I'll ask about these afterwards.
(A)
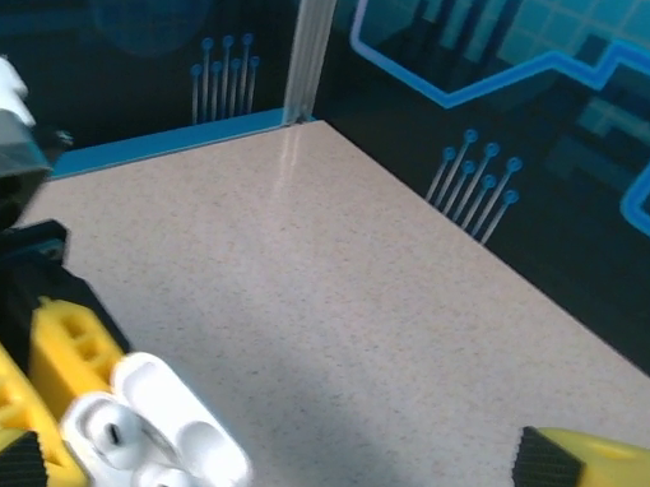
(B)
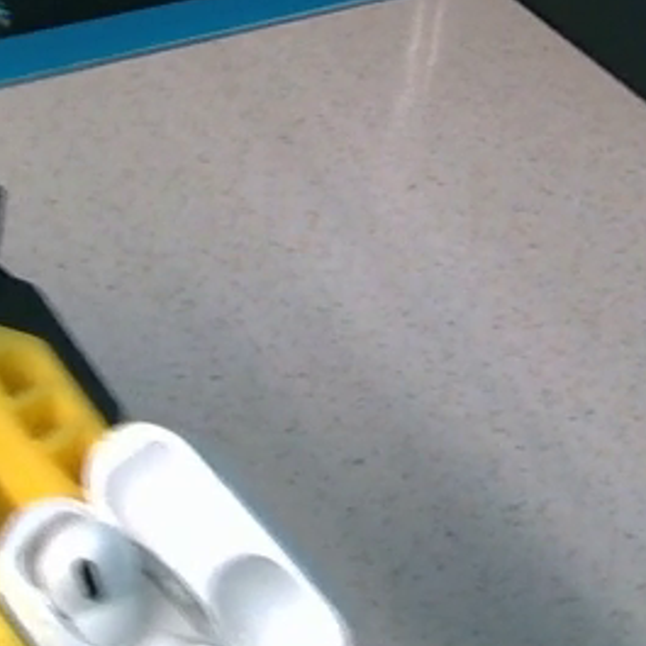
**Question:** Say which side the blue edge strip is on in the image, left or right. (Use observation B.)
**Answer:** left

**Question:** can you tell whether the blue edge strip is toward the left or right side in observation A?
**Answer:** left

